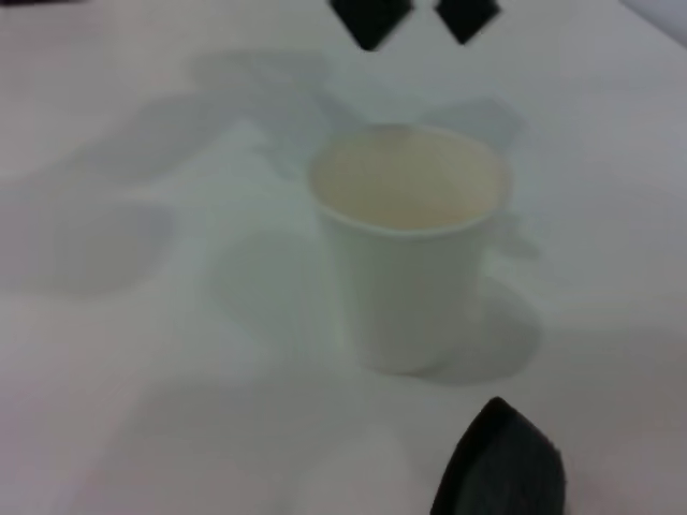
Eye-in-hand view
Prompt: How far into the scene is the white plastic cup at (409,247), counting from the camera (inches)?
Response: About 8.5 inches.

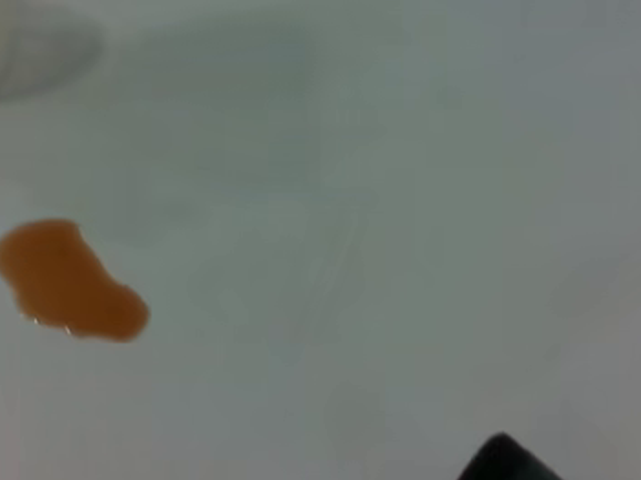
Prompt: How far into the scene is the stain at (68,280), counting from the camera (inches)?
Response: About 12.4 inches.

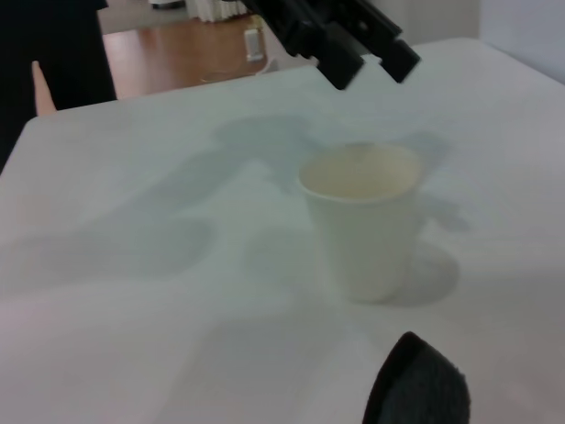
Prompt: How far into the scene is the spot at pixel (239,82), counting from the camera (inches)?
Response: About 28.2 inches.

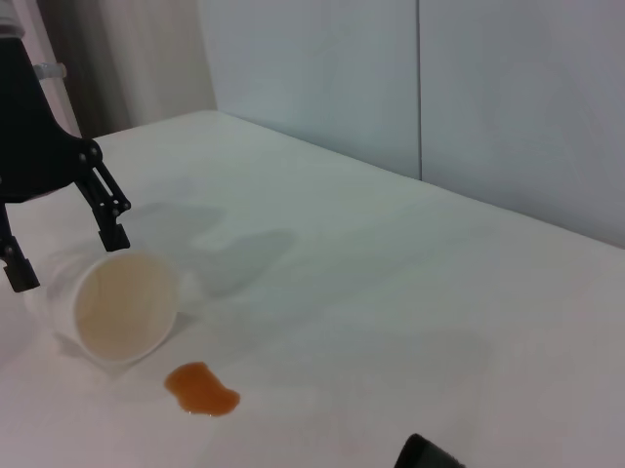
Prompt: How far into the scene is the spot at pixel (451,80), counting from the camera (inches)?
Response: About 20.3 inches.

